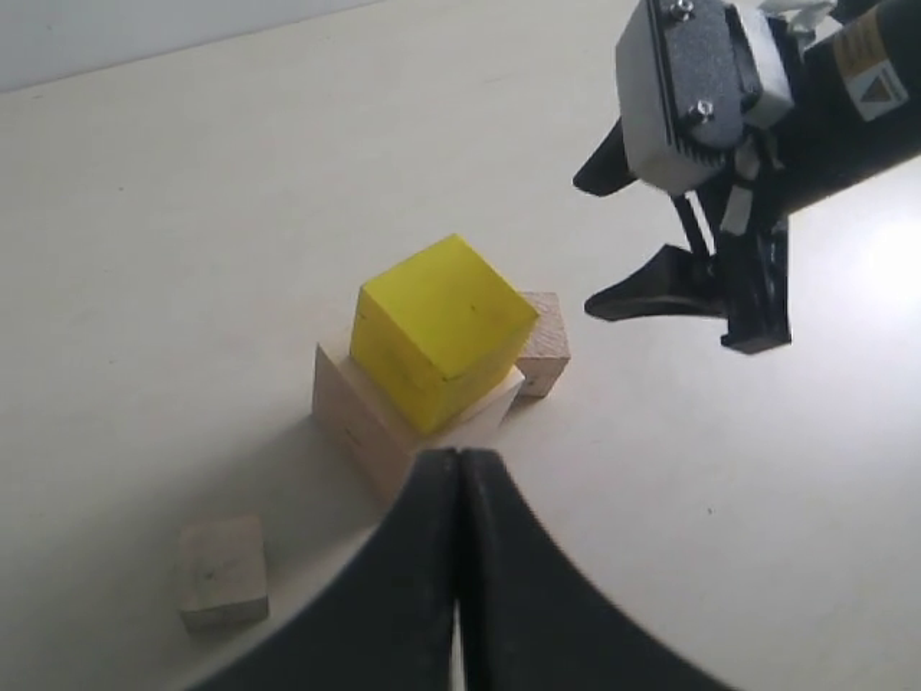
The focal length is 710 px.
gripper aperture needed for the yellow cube seen at (442,327)? 8.0 cm
Can you see whether the yellow cube seen at (442,327) or the large pale wooden cube seen at (353,409) is farther from the camera? the large pale wooden cube
